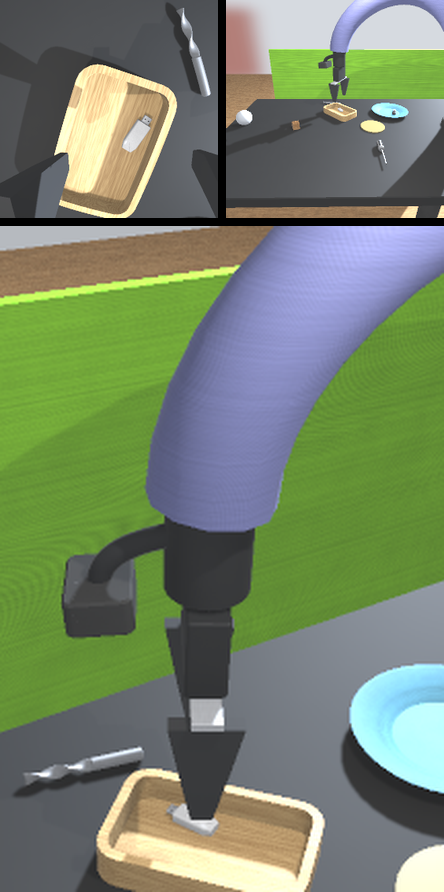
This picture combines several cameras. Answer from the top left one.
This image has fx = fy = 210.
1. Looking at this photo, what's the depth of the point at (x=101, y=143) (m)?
Around 0.199 m.
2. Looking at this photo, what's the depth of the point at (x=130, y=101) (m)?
Around 0.192 m.
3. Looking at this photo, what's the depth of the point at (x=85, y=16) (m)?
Around 0.180 m.
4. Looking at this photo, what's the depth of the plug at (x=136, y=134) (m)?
Around 0.189 m.
